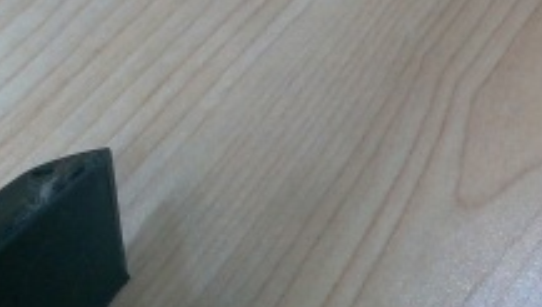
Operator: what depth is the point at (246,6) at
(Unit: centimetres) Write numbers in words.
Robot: twelve centimetres
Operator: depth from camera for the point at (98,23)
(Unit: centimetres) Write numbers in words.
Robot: twelve centimetres
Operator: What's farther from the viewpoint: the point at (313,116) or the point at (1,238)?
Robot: the point at (313,116)
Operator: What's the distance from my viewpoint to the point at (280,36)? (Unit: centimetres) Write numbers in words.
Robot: twelve centimetres
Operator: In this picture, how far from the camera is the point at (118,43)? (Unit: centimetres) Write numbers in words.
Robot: twelve centimetres
